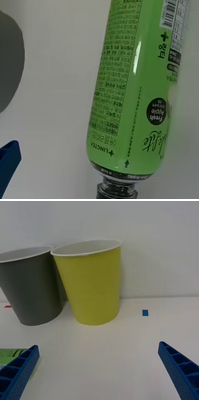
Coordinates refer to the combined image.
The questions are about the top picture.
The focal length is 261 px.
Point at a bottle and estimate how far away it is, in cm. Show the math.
Location: (141, 77)
Edge pixels: (96, 82), (173, 96)
Apparent size = √((173 - 96)² + (96 - 82)²) = 78 px
True size ≈ 5.9 cm
Depth = focal length · true size / apparent size = 261 · 5.9 / 78 = 19.7 cm
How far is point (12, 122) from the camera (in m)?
0.329
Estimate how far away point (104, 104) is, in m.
0.189
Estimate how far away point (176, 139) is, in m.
0.223
